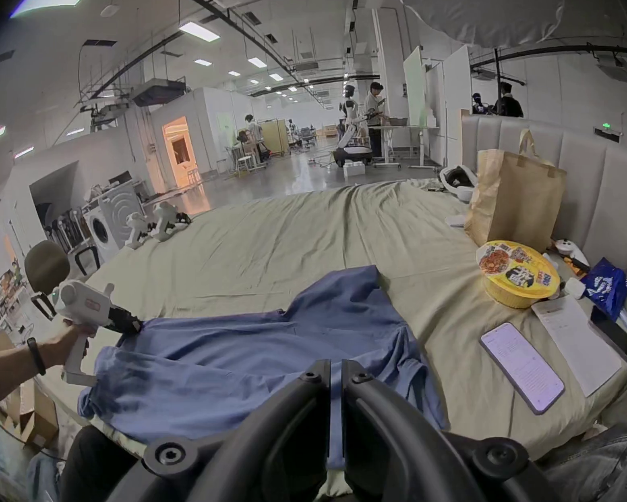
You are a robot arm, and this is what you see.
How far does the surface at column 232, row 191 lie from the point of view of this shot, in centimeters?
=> 422.8 cm
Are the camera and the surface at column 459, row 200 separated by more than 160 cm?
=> no
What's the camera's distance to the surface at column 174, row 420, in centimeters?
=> 24.1 cm
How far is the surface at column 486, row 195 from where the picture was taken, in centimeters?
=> 41.5 cm
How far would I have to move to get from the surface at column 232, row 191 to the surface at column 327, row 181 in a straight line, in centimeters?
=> 194.7 cm
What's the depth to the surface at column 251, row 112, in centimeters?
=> 663.8 cm
